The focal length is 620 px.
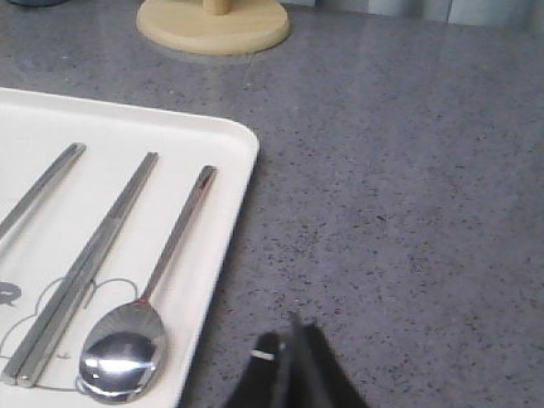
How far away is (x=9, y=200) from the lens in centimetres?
37.9

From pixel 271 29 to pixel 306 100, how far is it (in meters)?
0.116

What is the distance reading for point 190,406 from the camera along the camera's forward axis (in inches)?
10.87

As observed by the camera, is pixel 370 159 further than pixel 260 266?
Yes

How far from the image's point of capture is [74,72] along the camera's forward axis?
518 mm

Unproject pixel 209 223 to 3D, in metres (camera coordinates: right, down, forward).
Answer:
(-0.037, 0.012, 0.373)

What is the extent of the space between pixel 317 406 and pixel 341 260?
0.274 m

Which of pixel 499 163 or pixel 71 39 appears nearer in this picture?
pixel 499 163

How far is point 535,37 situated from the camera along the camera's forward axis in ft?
2.120

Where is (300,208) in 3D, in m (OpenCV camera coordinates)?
(0.018, 0.003, 0.392)

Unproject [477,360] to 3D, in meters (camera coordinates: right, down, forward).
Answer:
(0.101, 0.077, 0.304)

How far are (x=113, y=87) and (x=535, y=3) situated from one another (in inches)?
17.48

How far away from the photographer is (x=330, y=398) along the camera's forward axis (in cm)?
8.7

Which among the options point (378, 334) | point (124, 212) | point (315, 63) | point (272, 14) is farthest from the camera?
point (272, 14)

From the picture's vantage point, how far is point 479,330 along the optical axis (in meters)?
0.320

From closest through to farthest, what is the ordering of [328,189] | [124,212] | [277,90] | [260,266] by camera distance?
1. [260,266]
2. [124,212]
3. [328,189]
4. [277,90]

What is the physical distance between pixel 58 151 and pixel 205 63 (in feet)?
0.578

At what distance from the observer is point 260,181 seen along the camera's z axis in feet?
1.355

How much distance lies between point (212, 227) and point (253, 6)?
336mm

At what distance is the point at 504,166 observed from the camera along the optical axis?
1.458ft

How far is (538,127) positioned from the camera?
493 millimetres

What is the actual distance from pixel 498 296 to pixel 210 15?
0.398 meters

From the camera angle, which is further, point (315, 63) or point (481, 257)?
point (315, 63)
